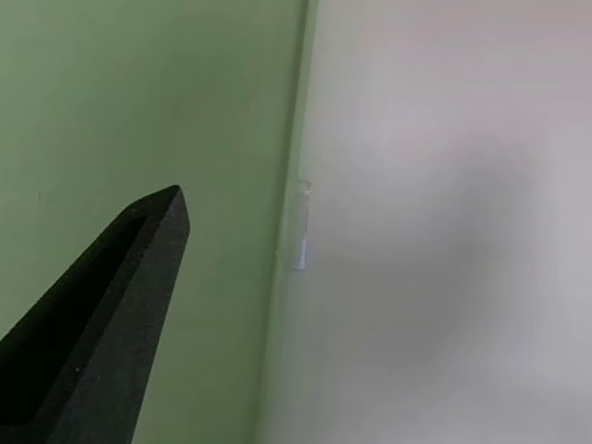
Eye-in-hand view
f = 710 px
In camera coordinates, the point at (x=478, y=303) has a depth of nine inches.
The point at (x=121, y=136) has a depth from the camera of ten inches.
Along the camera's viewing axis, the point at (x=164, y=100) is ten inches out.
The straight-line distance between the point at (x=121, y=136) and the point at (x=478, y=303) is five inches.
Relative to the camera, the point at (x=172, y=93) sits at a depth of ten inches.
